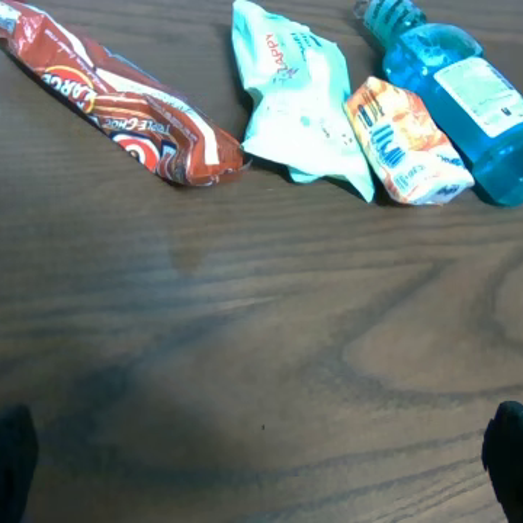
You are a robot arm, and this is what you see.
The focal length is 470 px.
> Is the pale green packet seen at (291,63) on the gripper's right or left side?
Right.
> How far past the fingertips, in the pointing direction, is the pale green packet seen at (291,63)?
21.6 cm.
